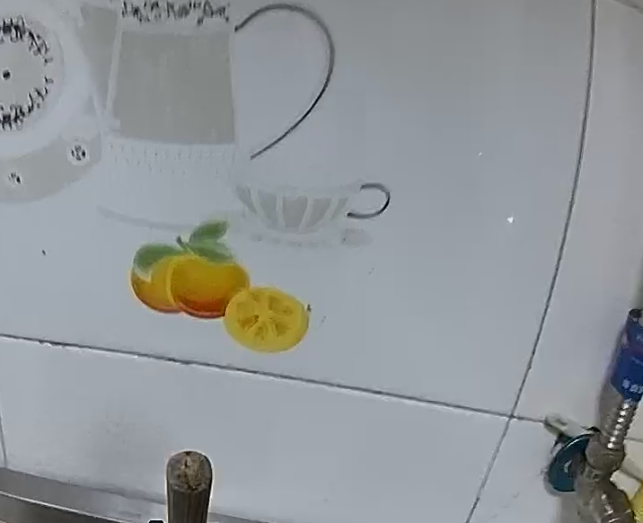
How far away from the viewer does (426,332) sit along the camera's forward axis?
30.2 centimetres

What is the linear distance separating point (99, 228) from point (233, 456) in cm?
16.1

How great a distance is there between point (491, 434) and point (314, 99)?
0.215 metres

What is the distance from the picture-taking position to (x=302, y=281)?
0.295 metres

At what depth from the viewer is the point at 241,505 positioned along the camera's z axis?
0.335m

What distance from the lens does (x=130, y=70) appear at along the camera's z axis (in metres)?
0.264

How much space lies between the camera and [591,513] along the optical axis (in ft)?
0.860

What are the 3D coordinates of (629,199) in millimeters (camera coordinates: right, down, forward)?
(175, -45, 278)

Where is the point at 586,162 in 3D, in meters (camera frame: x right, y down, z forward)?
(0.146, -0.061, 0.275)

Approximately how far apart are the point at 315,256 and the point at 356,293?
0.029m

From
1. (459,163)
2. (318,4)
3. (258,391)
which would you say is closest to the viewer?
(318,4)

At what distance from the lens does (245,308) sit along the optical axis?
299 mm

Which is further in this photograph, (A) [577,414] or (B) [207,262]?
(A) [577,414]

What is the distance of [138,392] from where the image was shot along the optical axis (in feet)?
1.031

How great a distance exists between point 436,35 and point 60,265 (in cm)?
24.0

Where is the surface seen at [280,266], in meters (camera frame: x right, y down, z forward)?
(-0.021, 0.003, 0.293)

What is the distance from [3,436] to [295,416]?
0.683 ft

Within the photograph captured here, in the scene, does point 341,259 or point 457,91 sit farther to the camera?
point 341,259

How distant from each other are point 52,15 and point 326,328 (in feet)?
0.746

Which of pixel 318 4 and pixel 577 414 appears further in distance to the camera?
pixel 577 414

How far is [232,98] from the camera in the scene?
0.269 metres

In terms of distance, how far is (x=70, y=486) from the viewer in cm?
33.3

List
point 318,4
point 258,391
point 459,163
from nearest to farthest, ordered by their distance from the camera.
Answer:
point 318,4
point 459,163
point 258,391
